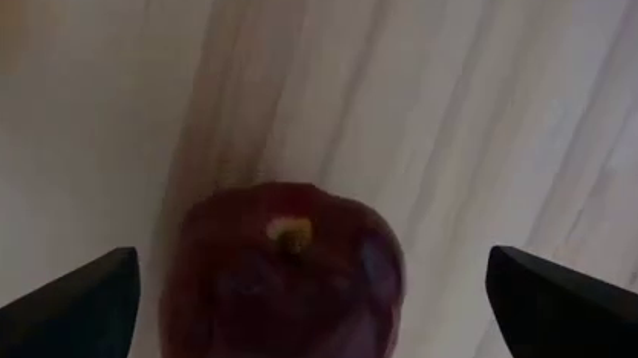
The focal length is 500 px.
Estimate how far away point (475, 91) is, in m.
0.171
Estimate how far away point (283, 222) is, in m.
0.126
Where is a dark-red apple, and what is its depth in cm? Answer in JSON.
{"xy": [282, 309], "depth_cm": 11.8}
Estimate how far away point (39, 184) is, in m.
0.149
